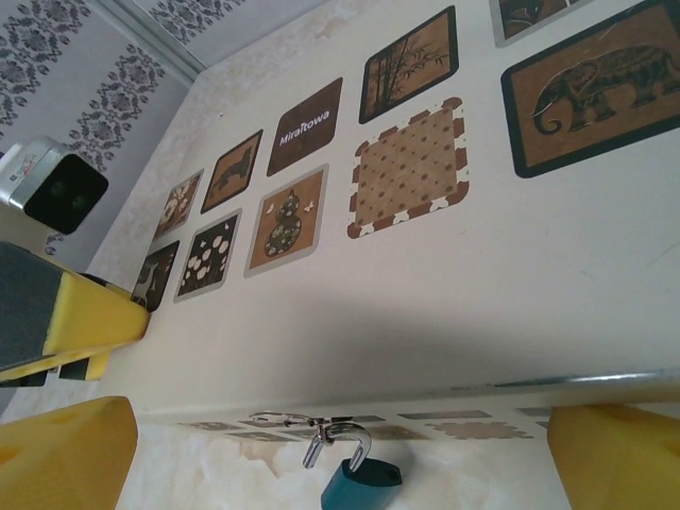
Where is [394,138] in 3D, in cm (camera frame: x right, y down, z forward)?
(1.7, -3.9, 13.3)

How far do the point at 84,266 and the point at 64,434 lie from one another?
0.71 m

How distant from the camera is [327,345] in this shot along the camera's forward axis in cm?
11.4

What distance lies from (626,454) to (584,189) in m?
0.05

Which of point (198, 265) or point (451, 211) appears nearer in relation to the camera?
point (451, 211)

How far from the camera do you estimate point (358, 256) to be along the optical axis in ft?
0.40

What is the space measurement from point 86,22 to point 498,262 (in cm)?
80.7

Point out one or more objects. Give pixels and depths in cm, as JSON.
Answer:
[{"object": "padlock", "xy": [361, 487], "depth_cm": 15.2}]

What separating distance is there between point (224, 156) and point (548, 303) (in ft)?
0.62

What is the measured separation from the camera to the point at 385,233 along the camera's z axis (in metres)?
0.12

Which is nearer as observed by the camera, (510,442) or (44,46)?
(510,442)

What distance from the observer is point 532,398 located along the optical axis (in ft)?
0.27

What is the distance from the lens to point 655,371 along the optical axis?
2.53 inches

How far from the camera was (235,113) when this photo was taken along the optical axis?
0.801 feet

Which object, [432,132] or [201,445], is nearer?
[432,132]

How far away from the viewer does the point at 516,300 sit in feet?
0.27

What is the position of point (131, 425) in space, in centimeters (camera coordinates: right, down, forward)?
(-4.7, 3.7, 9.3)

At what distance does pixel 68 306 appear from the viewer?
0.17m
